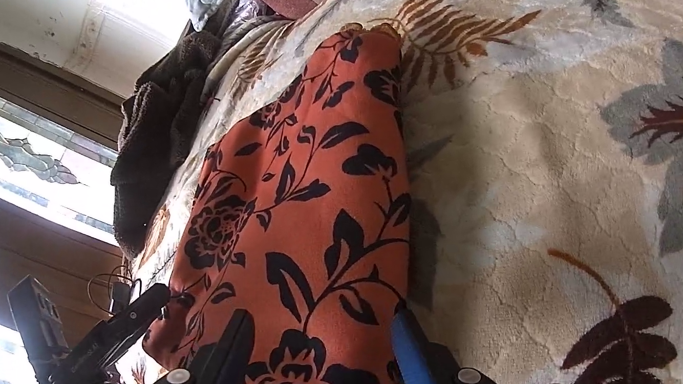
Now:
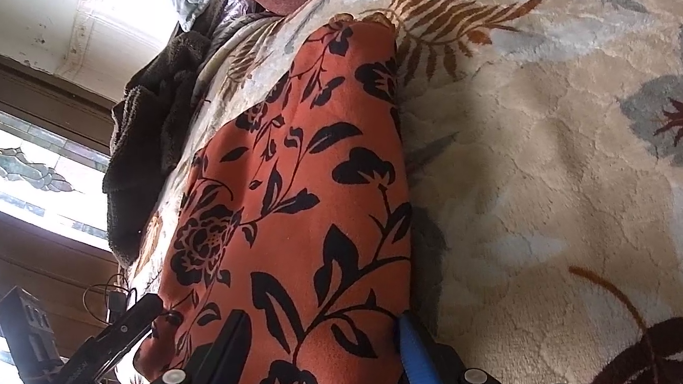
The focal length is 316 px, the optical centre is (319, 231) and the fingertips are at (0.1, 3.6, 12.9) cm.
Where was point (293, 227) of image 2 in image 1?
[306, 212]
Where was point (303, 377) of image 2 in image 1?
[312, 344]
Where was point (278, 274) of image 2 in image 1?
[292, 253]
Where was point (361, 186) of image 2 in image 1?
[367, 177]
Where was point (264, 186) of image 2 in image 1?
[277, 177]
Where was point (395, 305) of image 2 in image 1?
[395, 279]
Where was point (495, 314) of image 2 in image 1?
[483, 291]
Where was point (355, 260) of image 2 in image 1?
[361, 239]
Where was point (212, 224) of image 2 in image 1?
[226, 213]
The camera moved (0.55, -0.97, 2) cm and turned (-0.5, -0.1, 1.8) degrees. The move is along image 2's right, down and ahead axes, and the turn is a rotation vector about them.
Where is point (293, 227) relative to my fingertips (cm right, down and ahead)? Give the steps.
Same point in image 1: (306, 212)
Lens distortion: small
With the camera's turn undone = (306, 212) rotated by (0.5, 0.1, -1.8) degrees = (306, 210)
Shift in y = 210 − 227 = -17 px
Pixels from centre = 210 − 231 = -21 px
Depth = (focal length × move down − pixels from centre × move ahead) / shift = (316 × (-0.97) − (-21) × 2) / (-17) = (-306.52 − (-42)) / (-17) = -264.52 / (-17) = 15.6 cm
Right of the camera = (x − centre x) × depth / focal length = (293 − 319) × 15.6 / 316 = -1.3 cm
Down from the camera = (y − centre y) × depth / focal length = (227 − 231) × 15.6 / 316 = -0.2 cm
From the fingertips = (right, down, depth) − fingertips = (-1.3, -0.2, 15.6) − (0.1, 3.6, 12.9) = (-1.4, -3.8, 2.7) cm
Would the fingertips close on that exact spot? no
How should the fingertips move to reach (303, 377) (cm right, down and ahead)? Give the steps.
Same point in image 1: (312, 344)
Lens distortion: too large to triangulate
Depth by eye ≈ 12.4 cm
Right of the camera ≈ -0.7 cm
Down from the camera ≈ 6.2 cm
From the fingertips = (right, down, depth) − fingertips = (-0.7, 6.2, 12.4) − (0.1, 3.6, 12.9) = (-0.8, 2.6, -0.5) cm
Would the fingertips close on that exact spot? no
